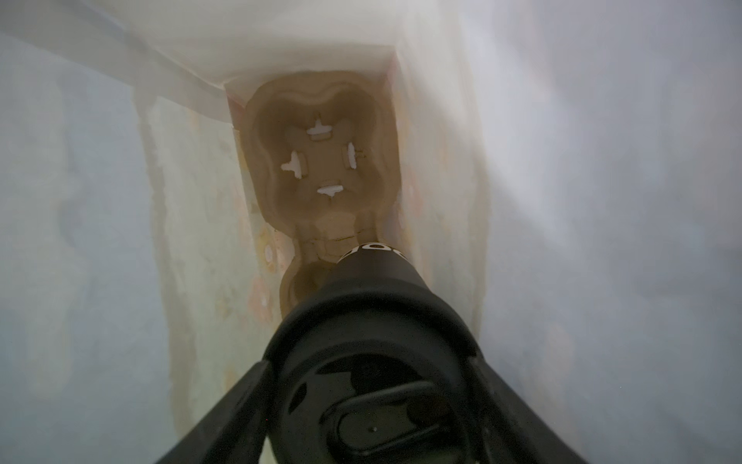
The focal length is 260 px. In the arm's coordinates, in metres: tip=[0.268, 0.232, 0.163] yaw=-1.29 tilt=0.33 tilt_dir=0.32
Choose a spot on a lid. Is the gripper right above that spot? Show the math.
Lid: at (370, 406)
Spot straight below the gripper: (363, 373)
Offset right in the picture: about 0.002 m
Offset up in the picture: about -0.002 m
Picture right, in the arm's axes = (cos(yaw), sin(yaw)) = (cos(-1.29), sin(-1.29)) = (0.277, -0.961)
Picture up, in the arm's axes = (-sin(yaw), cos(yaw)) = (0.961, 0.277)
Move = offset right * picture right + offset up * picture up = 0.002 * (0.277, -0.961) + (-0.002) * (0.961, 0.277) = (-0.001, -0.002) m
Target = tip + move = (0.268, 0.232) + (-0.001, -0.002) = (0.267, 0.230) m
Length of the move = sqrt((-0.001)^2 + (-0.002)^2) = 0.002 m
Lined up (within 0.02 m)? 0.002 < 0.02, so yes
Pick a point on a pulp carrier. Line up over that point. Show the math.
Pulp carrier: at (321, 160)
Spot straight below the gripper: (363, 373)
Offset right in the picture: about -0.037 m
Offset up in the picture: about 0.082 m
Picture right, in the arm's axes = (cos(yaw), sin(yaw)) = (cos(-1.29), sin(-1.29)) = (0.277, -0.961)
Picture up, in the arm's axes = (-sin(yaw), cos(yaw)) = (0.961, 0.277)
Move = offset right * picture right + offset up * picture up = -0.037 * (0.277, -0.961) + 0.082 * (0.961, 0.277) = (0.069, 0.058) m
Target = tip + move = (0.268, 0.232) + (0.069, 0.058) = (0.337, 0.290) m
Length of the move = sqrt(0.069^2 + 0.058^2) = 0.090 m
Lined up to begin with (within 0.02 m)? 0.090 >= 0.02, so no
